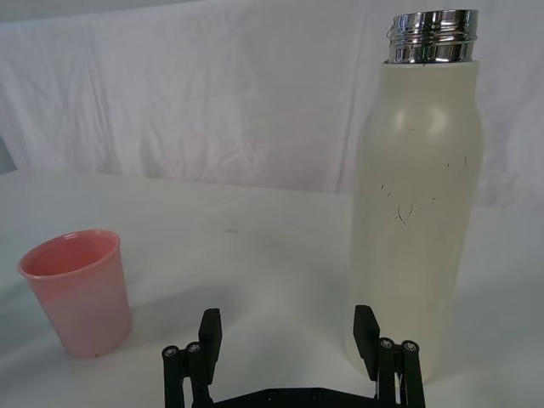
Any thermos in view?
=> yes
From the camera's point of view, is the spot at (x=217, y=377) more than 20 inches away?
=> no
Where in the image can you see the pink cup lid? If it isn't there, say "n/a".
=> n/a
Distance, the spot at (x=444, y=277) to the spot at (x=49, y=282)? Reply in plain English.
=> Straight line: 9.9 inches.
